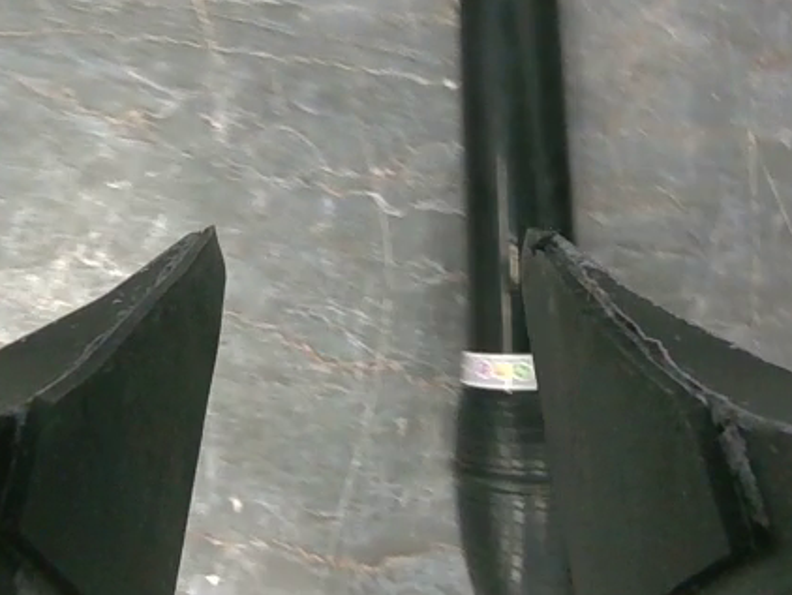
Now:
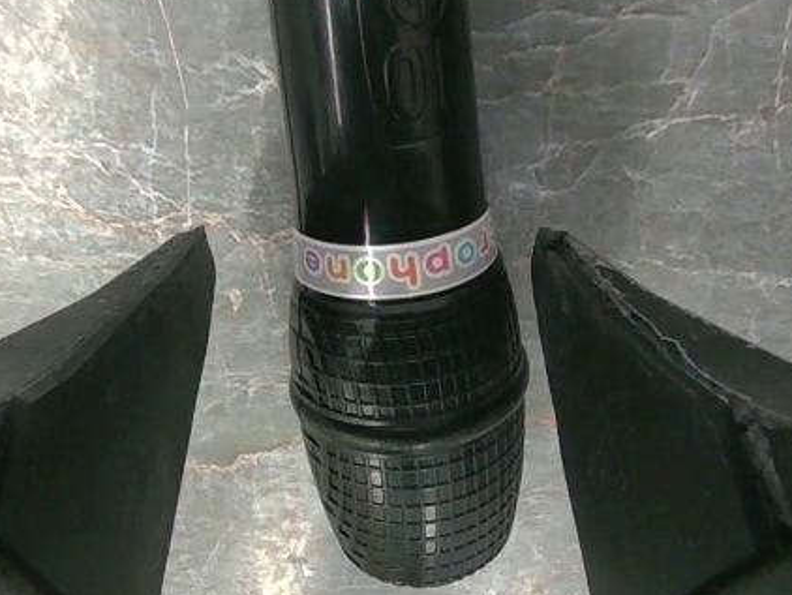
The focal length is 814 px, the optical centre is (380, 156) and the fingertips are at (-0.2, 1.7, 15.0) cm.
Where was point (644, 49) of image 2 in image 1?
[670, 274]
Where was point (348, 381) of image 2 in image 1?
[497, 443]
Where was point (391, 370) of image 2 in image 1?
[528, 435]
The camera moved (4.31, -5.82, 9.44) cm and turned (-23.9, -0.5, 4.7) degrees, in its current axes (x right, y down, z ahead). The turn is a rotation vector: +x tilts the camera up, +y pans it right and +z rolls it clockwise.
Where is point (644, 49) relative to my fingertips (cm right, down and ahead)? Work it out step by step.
Same point in image 1: (670, 274)
Lens distortion: small
With the camera's turn undone = (670, 274) rotated by (23.9, 0.5, -4.7) degrees = (683, -98)
Parallax in y = -98 - 49 = -147 px
Pixels from centre = -98 - 156 = -254 px
Depth = (focal length * move down - pixels from centre * move ahead) / parallax = (814 * (-5.82) - (-254) * 9.44) / (-147) = (-4737.48 - (-2397.76)) / (-147) = -2339.72 / (-147) = 15.9 cm
Right of the camera = (x - centre x) * depth / focal length = (644 - 380) * 15.9 / 814 = 5.2 cm
Down from the camera = (y - centre y) * depth / focal length = (49 - 156) * 15.9 / 814 = -2.1 cm
Offset = (right, down, depth) - fingertips = (5.2, -2.1, 15.9) - (-0.2, 1.7, 15.0) = (5.4, -3.8, 0.9) cm
Between the fingers? no
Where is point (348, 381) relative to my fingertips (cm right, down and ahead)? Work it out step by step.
Same point in image 1: (497, 443)
Lens distortion: small
With the camera's turn undone = (497, 443) rotated by (23.9, 0.5, -4.7) degrees = (506, 83)
Parallax in y = 83 - 381 = -298 px
Pixels from centre = 83 - 156 = -73 px
Depth = (focal length * move down - pixels from centre * move ahead) / parallax = (814 * (-5.82) - (-73) * 9.44) / (-298) = (-4737.48 - (-689.12)) / (-298) = -4048.36 / (-298) = 13.6 cm
Right of the camera = (x - centre x) * depth / focal length = (348 - 380) * 13.6 / 814 = -0.5 cm
Down from the camera = (y - centre y) * depth / focal length = (381 - 156) * 13.6 / 814 = 3.8 cm
Offset = (right, down, depth) - fingertips = (-0.5, 3.8, 13.6) - (-0.2, 1.7, 15.0) = (-0.3, 2.1, -1.4) cm
Between the fingers? yes
